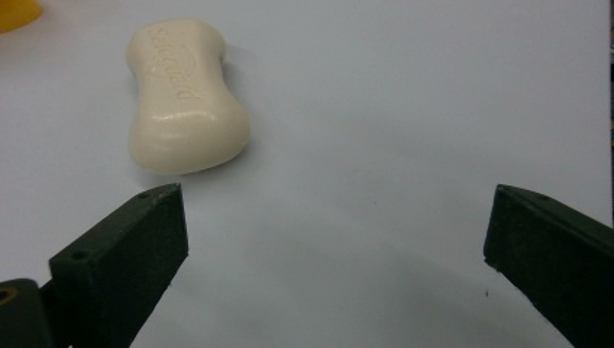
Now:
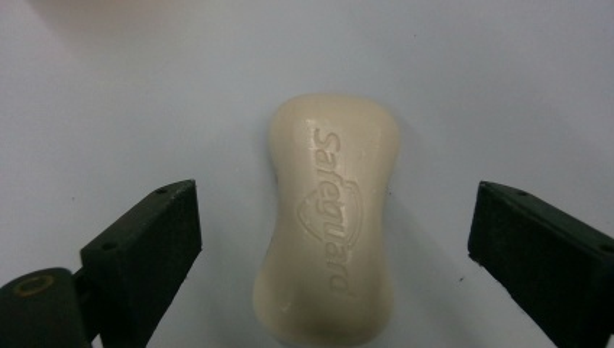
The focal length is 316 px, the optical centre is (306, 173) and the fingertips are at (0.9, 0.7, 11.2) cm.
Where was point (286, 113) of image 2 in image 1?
[130, 37]
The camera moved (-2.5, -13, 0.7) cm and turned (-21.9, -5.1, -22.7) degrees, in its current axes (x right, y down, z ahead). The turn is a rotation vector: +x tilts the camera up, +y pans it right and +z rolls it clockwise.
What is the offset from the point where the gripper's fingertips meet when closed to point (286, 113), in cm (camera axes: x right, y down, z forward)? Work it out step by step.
Same point in image 1: (130, 37)
Lens distortion: small
Without the rotation = (130, 37) rotated by (21.9, 5.1, 22.7) degrees = (224, -210)
Shift in y = -210 - 113 = -323 px
Pixels from centre = -210 - 173 = -383 px
Depth = (focal length * move down - pixels from centre * move ahead) / shift = (316 * (-13) - (-383) * 0.7) / (-323) = (-4108 - (-268.1)) / (-323) = -3839.9 / (-323) = 11.9 cm
Right of the camera = (x - centre x) * depth / focal length = (286 - 306) * 11.9 / 316 = -0.8 cm
Down from the camera = (y - centre y) * depth / focal length = (113 - 173) * 11.9 / 316 = -2.3 cm
Offset = (right, down, depth) - fingertips = (-0.8, -2.3, 11.9) - (0.9, 0.7, 11.2) = (-1.7, -3.0, 0.7) cm
If I closed now, would that point be between the fingertips? no
